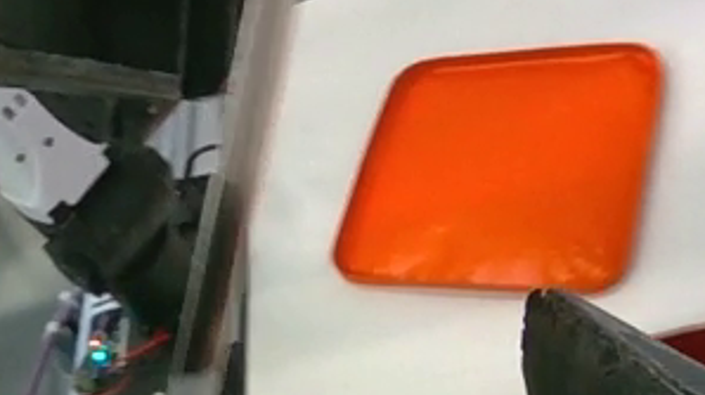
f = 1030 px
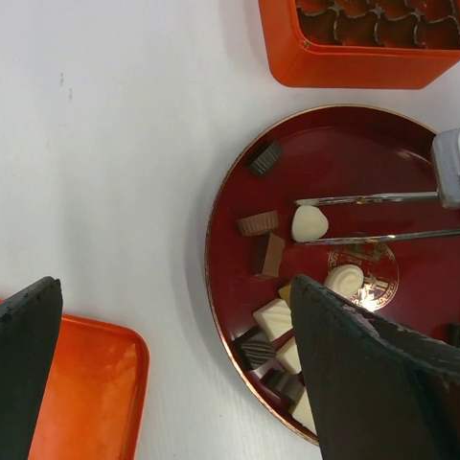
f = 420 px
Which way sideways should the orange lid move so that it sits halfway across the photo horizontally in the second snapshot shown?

Right.

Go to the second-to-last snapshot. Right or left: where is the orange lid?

Right.

